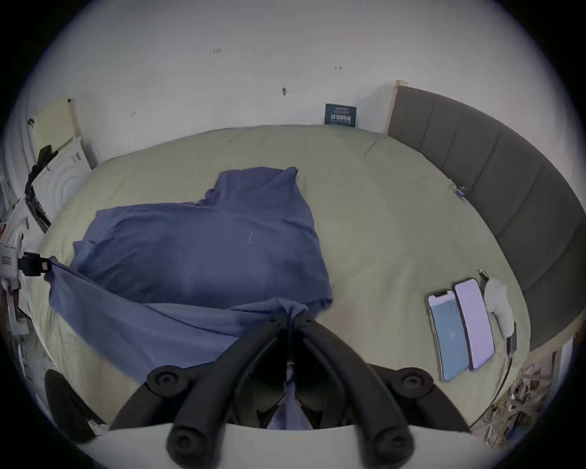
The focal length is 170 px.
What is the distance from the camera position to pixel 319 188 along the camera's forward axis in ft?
1.170

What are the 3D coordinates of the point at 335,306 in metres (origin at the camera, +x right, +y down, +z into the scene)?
(0.053, 0.089, 0.203)

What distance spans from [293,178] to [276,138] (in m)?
0.367

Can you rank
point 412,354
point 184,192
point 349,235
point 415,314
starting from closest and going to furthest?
1. point 412,354
2. point 415,314
3. point 349,235
4. point 184,192

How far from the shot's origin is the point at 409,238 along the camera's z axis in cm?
26.9

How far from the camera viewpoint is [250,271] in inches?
8.58

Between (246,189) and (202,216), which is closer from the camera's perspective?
(202,216)

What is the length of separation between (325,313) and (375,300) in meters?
0.072

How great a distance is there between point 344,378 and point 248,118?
3.361ft

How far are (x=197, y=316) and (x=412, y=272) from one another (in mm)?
300

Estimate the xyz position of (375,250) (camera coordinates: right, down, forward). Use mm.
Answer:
(130, 25, 254)

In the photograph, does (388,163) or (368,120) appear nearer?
(388,163)

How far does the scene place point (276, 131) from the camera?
66.3cm

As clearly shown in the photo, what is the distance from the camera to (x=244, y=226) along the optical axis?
0.265 m

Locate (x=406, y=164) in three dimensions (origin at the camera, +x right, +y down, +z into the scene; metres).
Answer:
(0.359, -0.223, 0.446)

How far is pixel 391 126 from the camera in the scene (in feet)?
2.300

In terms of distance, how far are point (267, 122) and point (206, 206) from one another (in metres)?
0.739

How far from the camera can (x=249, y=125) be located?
31.52 inches

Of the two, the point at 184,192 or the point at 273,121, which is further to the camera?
the point at 273,121

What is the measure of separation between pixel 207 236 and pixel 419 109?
87.5 cm

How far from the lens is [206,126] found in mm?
771

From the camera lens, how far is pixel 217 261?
0.226 metres

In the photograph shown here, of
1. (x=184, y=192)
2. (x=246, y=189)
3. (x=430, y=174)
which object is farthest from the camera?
(x=430, y=174)
